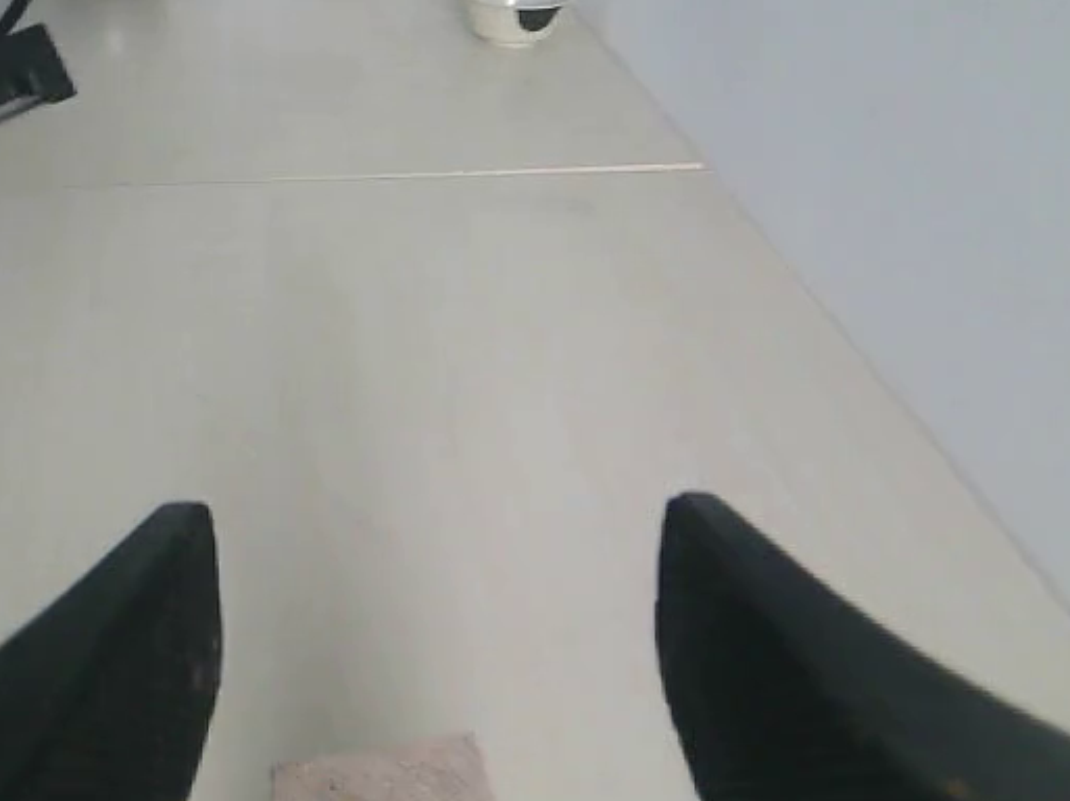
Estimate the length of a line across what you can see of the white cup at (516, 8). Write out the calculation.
Physical size ~ 10.7 cm
Opposite edges: (466, 8), (564, 8)
Size in the image = 564 - 466 = 98 px
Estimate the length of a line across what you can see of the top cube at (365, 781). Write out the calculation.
Physical size ~ 4.0 cm
Opposite edges: (272, 781), (489, 781)
Size in the image = 489 - 272 = 217 px
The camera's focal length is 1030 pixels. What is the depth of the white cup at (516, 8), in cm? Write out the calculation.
Distance = focal length * physical size / size in the image = 1030 * 10.7 / 98 = 112.5 cm
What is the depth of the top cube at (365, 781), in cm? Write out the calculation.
Distance = focal length * physical size / size in the image = 1030 * 4.0 / 217 = 19.0 cm
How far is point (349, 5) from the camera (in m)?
1.184
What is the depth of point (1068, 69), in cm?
52.1
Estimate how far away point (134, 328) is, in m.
0.666
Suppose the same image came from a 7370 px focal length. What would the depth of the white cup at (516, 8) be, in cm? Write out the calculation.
Distance = focal length * physical size / size in the image = 7370 * 10.7 / 98 = 804.7 cm
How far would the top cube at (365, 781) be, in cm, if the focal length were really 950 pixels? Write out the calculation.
Distance = focal length * physical size / size in the image = 950 * 4.0 / 217 = 17.5 cm
